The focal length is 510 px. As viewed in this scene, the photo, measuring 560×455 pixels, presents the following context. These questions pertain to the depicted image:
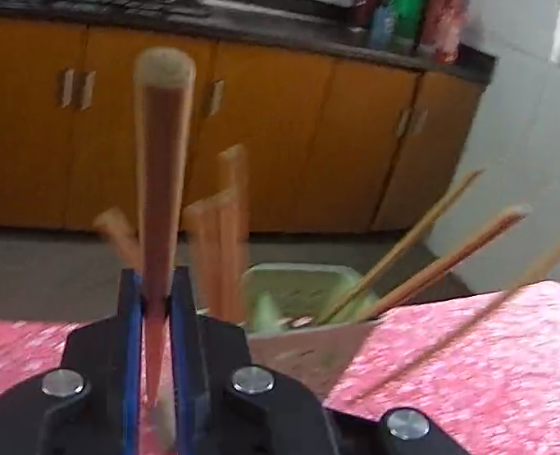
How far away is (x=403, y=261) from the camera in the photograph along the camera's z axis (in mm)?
2086

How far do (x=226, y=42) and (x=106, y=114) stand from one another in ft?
1.349

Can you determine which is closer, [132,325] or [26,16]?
[132,325]

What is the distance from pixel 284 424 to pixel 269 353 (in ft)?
0.816

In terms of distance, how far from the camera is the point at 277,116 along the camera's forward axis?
1.603 meters

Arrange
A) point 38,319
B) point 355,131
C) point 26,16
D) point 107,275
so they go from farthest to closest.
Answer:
1. point 355,131
2. point 107,275
3. point 38,319
4. point 26,16

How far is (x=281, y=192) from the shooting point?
177.9 cm

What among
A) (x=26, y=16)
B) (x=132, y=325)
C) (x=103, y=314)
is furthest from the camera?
(x=103, y=314)

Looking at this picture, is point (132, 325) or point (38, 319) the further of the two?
point (38, 319)

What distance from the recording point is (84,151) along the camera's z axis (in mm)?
1396

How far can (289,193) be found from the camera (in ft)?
5.900

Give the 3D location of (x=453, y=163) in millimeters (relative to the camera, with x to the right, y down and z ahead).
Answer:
(757, -249, 2072)

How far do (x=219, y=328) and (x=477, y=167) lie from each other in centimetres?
209.2

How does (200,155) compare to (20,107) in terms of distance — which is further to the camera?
(200,155)

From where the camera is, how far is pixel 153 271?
3.98 inches

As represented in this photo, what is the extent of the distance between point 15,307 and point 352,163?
4.070 feet

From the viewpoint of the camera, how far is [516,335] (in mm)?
650

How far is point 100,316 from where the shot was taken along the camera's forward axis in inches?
52.34

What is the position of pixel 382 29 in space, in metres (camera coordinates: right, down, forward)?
(0.447, -0.777, 1.922)

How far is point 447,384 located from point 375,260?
1504 mm

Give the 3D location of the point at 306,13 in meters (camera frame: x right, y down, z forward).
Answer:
(0.143, -0.905, 2.039)

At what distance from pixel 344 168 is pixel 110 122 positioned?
34.02 inches

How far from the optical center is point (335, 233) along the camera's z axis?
6.900ft
